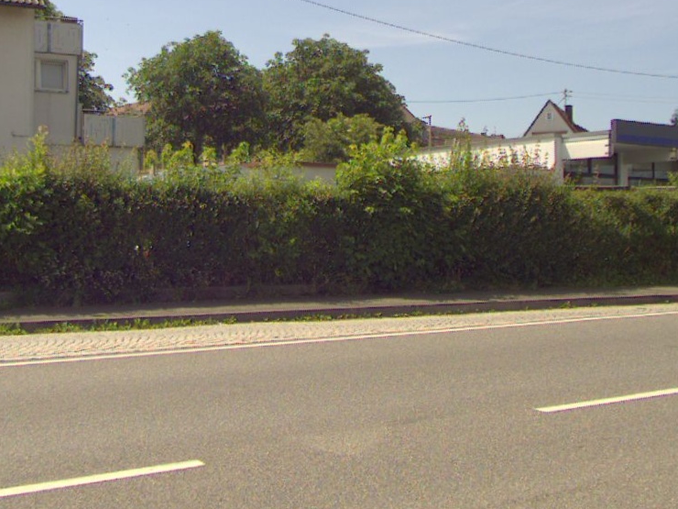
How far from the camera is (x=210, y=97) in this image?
50076 millimetres

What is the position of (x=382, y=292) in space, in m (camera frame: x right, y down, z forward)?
(0.64, 0.57, 14.71)

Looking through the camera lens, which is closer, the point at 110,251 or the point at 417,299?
the point at 110,251

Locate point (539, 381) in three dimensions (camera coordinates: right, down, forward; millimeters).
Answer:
(1641, 1023, 8040)

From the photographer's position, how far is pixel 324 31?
191 ft

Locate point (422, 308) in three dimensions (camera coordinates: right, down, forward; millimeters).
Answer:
(1213, 782, 14160)

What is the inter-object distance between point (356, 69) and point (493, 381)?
49023 millimetres

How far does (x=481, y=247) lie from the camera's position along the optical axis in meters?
16.6

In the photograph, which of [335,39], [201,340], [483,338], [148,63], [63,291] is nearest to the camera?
[201,340]

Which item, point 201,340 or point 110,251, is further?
point 110,251

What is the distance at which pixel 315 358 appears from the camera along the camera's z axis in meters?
8.94

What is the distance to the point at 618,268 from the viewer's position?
18380mm

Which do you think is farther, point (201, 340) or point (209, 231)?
point (209, 231)

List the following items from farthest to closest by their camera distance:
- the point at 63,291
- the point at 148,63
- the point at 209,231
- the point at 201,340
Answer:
the point at 148,63, the point at 209,231, the point at 63,291, the point at 201,340

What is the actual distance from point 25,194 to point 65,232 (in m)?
0.84

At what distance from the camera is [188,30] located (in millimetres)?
51053

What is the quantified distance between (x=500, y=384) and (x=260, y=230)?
728 cm

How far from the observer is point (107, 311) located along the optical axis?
11932 mm

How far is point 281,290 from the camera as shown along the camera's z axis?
577 inches

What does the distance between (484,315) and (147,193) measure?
5.21 meters

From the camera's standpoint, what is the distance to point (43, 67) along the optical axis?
29027 mm

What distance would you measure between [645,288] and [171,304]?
865cm

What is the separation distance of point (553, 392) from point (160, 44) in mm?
49656
